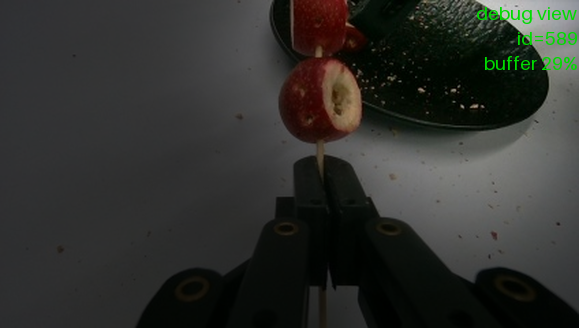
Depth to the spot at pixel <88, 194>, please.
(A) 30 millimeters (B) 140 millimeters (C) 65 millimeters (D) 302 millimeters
B
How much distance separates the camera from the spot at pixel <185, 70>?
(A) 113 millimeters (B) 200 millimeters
B
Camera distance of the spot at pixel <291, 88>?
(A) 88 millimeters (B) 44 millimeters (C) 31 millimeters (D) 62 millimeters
A
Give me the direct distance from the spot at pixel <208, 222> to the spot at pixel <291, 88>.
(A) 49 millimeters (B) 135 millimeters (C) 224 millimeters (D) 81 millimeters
D
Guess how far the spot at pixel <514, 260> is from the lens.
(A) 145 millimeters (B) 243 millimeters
A
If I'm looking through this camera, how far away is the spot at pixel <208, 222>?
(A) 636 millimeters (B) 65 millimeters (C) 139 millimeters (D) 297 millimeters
C
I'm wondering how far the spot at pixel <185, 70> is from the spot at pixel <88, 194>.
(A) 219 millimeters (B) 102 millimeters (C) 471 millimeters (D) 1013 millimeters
B
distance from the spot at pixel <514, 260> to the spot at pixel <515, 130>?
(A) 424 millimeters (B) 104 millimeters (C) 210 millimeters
B
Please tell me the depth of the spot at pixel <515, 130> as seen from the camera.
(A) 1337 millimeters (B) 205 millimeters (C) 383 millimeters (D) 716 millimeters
B
